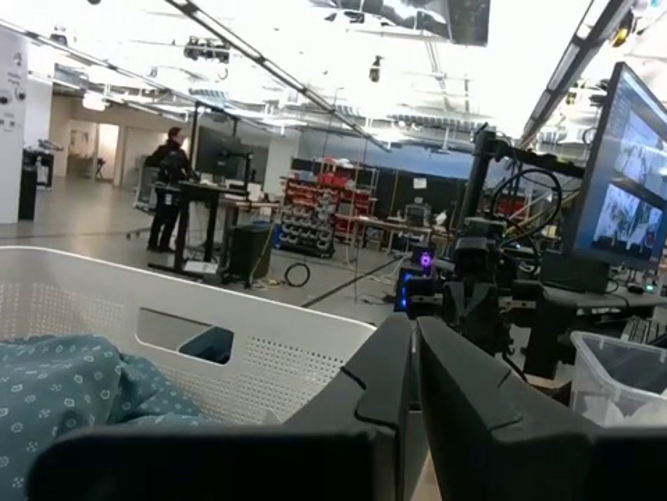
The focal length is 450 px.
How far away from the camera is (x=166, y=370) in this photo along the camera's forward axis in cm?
32.7

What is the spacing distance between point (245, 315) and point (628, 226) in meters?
1.124

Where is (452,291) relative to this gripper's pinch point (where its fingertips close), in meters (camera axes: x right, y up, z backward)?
(0.139, -0.034, -0.478)

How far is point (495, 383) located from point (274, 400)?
25.6 cm

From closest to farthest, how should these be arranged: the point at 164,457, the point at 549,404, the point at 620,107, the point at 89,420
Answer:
the point at 164,457 → the point at 549,404 → the point at 89,420 → the point at 620,107

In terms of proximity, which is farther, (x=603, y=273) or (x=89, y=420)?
(x=603, y=273)

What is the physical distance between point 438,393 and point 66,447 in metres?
0.063

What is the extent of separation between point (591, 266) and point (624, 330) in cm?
17.6

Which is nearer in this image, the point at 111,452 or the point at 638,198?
the point at 111,452

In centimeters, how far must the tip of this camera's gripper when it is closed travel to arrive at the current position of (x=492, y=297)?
53.4

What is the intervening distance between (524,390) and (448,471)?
0.023 metres

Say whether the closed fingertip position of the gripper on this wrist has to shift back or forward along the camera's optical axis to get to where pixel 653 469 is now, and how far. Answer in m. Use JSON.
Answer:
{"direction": "back", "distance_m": 0.075}

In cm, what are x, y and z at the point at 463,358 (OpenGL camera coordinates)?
(2.3, -1.9, -7.8)

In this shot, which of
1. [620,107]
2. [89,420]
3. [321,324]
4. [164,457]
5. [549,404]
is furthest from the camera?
[620,107]

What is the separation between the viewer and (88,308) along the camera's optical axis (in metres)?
0.343

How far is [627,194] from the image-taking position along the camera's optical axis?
103.5 centimetres

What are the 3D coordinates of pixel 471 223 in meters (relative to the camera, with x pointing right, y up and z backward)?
(0.199, 0.039, -0.631)

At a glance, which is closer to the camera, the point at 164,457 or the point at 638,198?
the point at 164,457

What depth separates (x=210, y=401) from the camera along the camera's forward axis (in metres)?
0.318

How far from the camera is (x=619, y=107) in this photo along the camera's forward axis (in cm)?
91.0

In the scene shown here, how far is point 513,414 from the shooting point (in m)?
0.059

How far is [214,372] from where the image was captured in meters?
0.316

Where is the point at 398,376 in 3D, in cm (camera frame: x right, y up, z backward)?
(1.1, -2.0, -7.2)

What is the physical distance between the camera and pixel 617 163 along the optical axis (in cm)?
96.6

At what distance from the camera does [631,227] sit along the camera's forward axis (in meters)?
1.096

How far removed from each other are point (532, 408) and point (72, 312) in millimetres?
361

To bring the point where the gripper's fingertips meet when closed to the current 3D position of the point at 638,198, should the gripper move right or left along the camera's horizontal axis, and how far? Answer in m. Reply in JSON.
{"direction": "right", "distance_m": 0.760}
